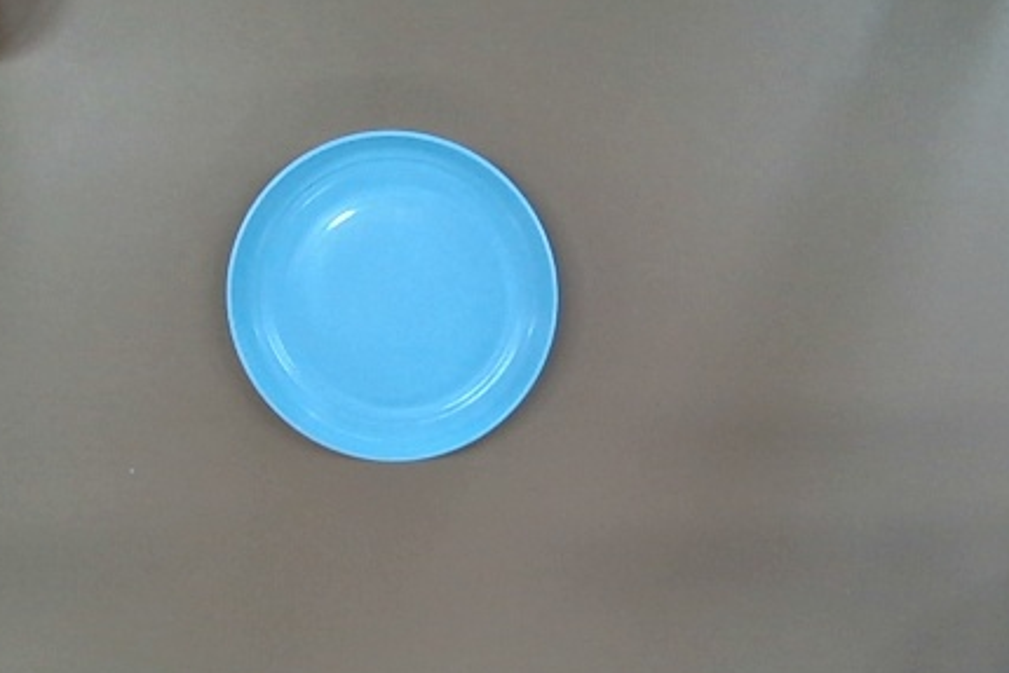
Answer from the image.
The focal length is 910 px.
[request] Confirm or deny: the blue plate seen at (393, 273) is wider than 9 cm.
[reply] Yep.
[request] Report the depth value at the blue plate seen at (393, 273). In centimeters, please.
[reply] 56.4
